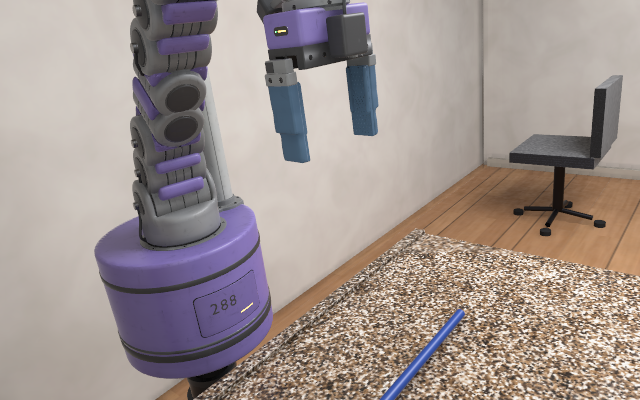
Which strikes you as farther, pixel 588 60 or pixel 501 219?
pixel 588 60

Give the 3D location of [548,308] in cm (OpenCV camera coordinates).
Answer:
(45.6, 21.7, 95.3)

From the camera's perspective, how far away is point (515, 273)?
1.09 m

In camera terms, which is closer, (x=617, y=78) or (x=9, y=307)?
(x=9, y=307)

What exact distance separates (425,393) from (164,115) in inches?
24.78

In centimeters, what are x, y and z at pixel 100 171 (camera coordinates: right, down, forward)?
(-83.5, -10.8, 181.6)

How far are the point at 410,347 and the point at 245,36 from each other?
1799mm

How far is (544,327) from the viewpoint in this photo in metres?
0.90

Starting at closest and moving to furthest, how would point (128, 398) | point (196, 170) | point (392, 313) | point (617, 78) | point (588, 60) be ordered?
point (196, 170)
point (392, 313)
point (128, 398)
point (617, 78)
point (588, 60)

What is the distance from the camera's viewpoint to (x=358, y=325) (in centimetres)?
97.7

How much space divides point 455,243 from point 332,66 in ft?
5.82

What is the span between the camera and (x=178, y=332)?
3.047ft

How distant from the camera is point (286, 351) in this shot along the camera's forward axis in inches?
36.49

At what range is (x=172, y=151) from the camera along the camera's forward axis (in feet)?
2.88

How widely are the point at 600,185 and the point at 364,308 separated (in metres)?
3.55

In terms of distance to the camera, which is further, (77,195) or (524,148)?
(524,148)

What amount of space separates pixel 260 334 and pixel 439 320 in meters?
0.38

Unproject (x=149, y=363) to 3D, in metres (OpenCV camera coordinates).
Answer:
(-0.346, 0.332, 0.968)

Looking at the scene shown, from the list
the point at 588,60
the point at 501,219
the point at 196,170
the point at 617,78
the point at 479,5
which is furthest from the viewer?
the point at 479,5

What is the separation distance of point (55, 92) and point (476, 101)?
365.5 centimetres

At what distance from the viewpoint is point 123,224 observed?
1100mm

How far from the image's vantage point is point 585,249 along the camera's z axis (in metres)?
2.92

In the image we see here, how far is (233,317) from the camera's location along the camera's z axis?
96.8 centimetres
